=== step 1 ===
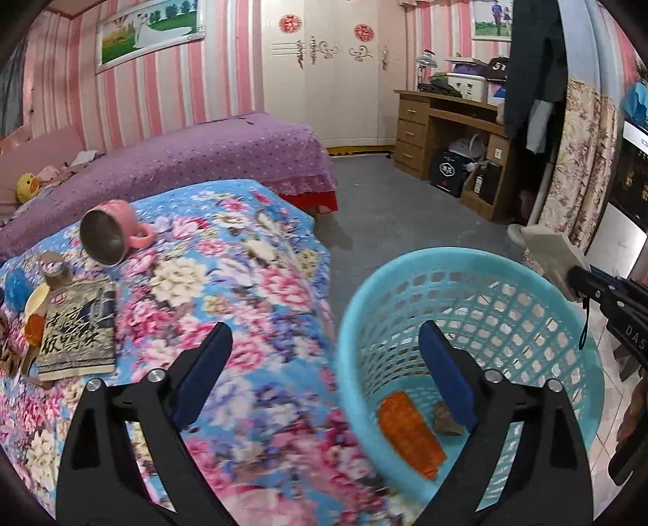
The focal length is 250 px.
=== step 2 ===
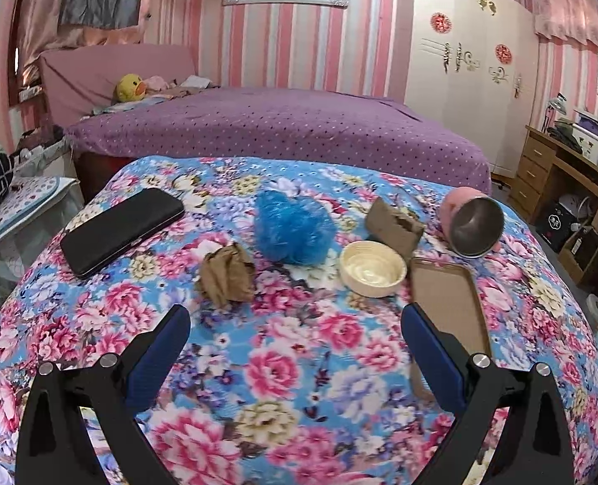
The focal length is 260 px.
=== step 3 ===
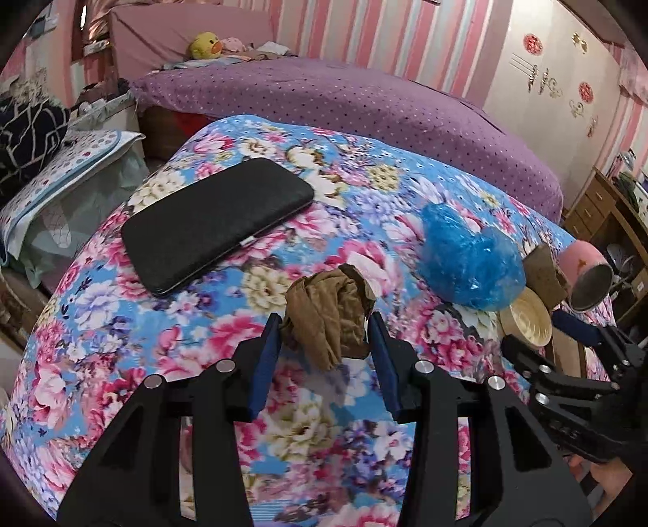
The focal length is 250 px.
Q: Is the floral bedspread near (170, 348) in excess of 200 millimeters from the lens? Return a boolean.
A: false
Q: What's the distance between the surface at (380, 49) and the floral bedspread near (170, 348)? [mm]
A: roughly 2826 millimeters
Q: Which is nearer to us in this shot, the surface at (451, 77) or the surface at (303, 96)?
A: the surface at (303, 96)
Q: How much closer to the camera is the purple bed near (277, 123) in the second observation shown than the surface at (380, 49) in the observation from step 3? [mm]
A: 972 millimeters
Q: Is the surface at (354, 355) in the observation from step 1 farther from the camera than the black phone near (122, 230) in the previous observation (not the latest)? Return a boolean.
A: false
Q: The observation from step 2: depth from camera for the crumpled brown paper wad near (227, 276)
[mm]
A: roughly 181 millimeters
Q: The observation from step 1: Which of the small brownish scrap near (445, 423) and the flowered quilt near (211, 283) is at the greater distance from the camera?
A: the small brownish scrap
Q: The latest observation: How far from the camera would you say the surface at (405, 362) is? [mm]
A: roughly 78 millimeters
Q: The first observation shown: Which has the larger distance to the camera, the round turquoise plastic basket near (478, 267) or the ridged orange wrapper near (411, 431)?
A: the ridged orange wrapper
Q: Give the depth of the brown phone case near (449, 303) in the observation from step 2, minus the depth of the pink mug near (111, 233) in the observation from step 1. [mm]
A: -40 millimeters
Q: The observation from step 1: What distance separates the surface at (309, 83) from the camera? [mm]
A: roughly 1894 millimeters
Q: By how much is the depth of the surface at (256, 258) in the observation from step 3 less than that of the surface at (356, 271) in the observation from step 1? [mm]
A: 819 millimeters
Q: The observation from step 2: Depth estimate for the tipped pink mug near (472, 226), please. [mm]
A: roughly 282 millimeters
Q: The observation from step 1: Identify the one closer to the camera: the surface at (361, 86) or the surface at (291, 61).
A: the surface at (291, 61)
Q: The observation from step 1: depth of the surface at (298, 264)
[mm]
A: roughly 288 millimeters
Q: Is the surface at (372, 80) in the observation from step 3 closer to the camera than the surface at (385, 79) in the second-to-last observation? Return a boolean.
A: true
